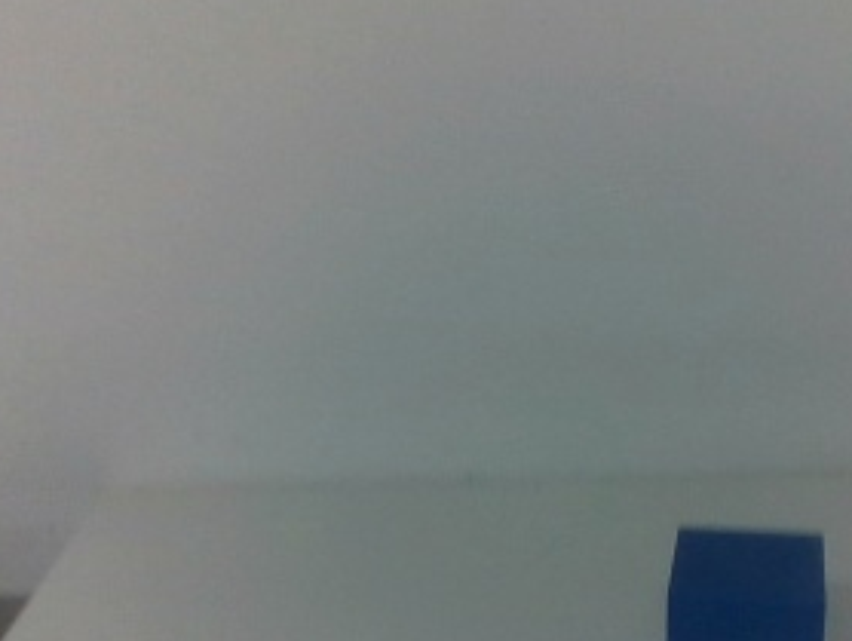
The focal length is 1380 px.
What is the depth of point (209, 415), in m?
0.635
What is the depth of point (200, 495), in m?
0.646
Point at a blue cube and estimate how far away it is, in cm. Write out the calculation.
Location: (746, 624)
Endpoints: (665, 627), (824, 634)
Apparent span = √((824 − 665)² + (634 − 627)²) = 159 px
Real span ≈ 5.1 cm
Distance from the camera = focal length × real span / apparent span = 1380 × 5.1 / 159 = 44.3 cm
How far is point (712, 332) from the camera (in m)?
0.614
